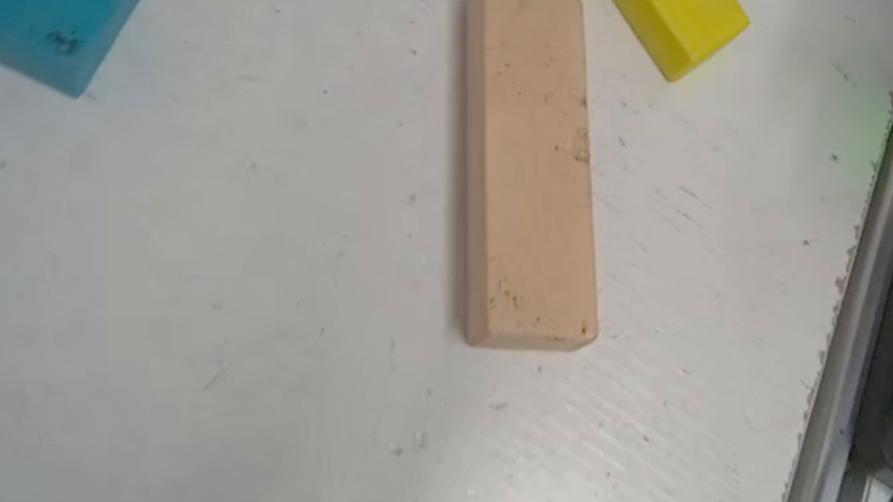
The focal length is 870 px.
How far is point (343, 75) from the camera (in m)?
0.217
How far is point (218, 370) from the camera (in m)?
0.184
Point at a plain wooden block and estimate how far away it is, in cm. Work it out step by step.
Pixel: (532, 256)
Edge pixels: (466, 163), (588, 163)
Size in pixels = 588 − 466 = 122 px
Real size ≈ 3.1 cm
Distance = focal length × real size ÷ size in pixels = 870 × 3.1 ÷ 122 = 22.1 cm
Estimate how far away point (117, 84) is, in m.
0.192
